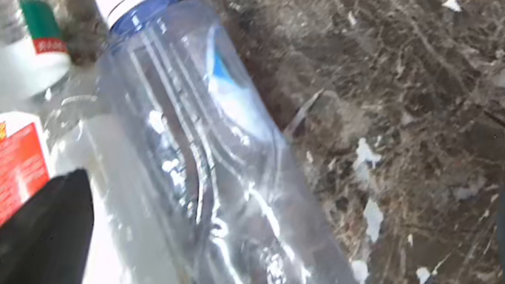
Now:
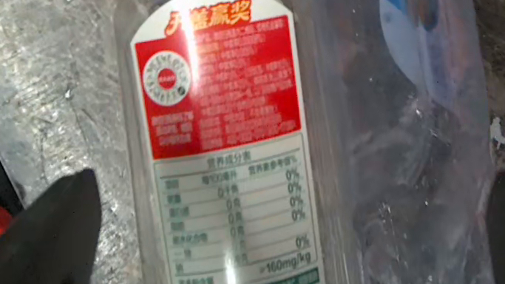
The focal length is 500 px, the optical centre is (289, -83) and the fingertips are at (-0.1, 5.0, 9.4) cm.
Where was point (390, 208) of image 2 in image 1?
[210, 241]
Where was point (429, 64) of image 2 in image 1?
[191, 103]
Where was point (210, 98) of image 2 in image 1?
out of view
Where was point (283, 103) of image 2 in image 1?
[38, 188]
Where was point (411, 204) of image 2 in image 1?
[218, 230]
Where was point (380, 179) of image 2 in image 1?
[185, 220]
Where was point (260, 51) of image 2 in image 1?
[16, 155]
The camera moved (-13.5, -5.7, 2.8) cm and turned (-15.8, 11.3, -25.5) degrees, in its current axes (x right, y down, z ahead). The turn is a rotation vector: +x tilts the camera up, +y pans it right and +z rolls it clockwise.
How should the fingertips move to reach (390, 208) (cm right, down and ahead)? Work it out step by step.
Match in image 1: (210, 241)
Lens distortion: small
Without the rotation = (210, 241) rotated by (15.8, -11.3, 25.5) degrees = (23, 10)
Shift in x = 23 - 390 = -367 px
Pixels from centre = 23 - 289 = -266 px
Depth = (focal length × move right - pixels from centre × move ahead) / shift = (500 × (-13.5) - (-266) × 2.8) / (-367) = (-6750 - (-744.8)) / (-367) = -6005.2 / (-367) = 16.4 cm
Right of the camera ≈ 3.3 cm
Down from the camera ≈ 9.0 cm
From the fingertips = (right, down, depth) - fingertips = (3.3, 9.0, 16.4) - (-0.1, 5.0, 9.4) = (3.4, 4.0, 7.0) cm
If I closed now, would that point be between the fingertips? no
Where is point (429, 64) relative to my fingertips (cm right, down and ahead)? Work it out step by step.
Match in image 1: (191, 103)
Lens distortion: small
Without the rotation = (191, 103) rotated by (15.8, -11.3, 25.5) degrees = (50, -113)
Shift in x = 50 - 429 = -379 px
Pixels from centre = 50 - 289 = -239 px
Depth = (focal length × move right - pixels from centre × move ahead) / shift = (500 × (-13.5) - (-239) × 2.8) / (-379) = (-6750 - (-669.2)) / (-379) = -6080.8 / (-379) = 16.0 cm
Right of the camera ≈ 4.5 cm
Down from the camera ≈ 4.4 cm
From the fingertips = (right, down, depth) - fingertips = (4.5, 4.4, 16.0) - (-0.1, 5.0, 9.4) = (4.6, -0.6, 6.6) cm
If I closed now, would that point be between the fingertips? no
